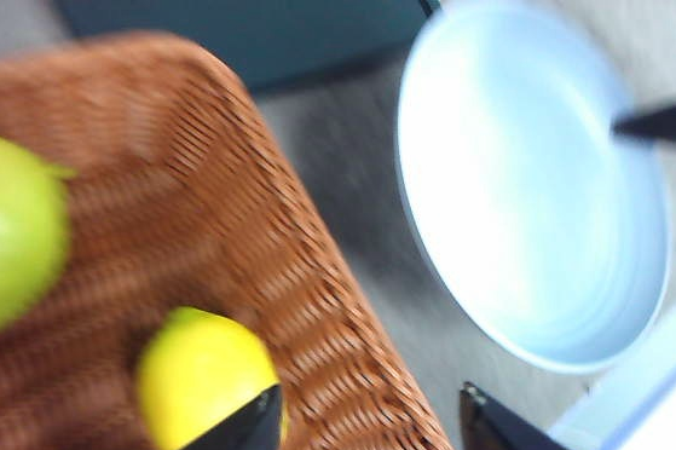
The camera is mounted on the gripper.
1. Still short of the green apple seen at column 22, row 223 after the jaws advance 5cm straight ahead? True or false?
True
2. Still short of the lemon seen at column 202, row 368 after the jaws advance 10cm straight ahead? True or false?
False
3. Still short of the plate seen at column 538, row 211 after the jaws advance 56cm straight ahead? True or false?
False
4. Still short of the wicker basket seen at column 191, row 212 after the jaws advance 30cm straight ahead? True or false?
False
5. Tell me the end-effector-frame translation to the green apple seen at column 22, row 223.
Left: 12.8cm, then up: 2.4cm, then forward: 8.3cm
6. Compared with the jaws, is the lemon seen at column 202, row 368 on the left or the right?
Left
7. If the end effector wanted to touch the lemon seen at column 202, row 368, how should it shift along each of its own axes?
Left: 6.9cm, then down: 3.6cm, then forward: 8.4cm
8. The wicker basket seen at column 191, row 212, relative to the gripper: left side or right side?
Left
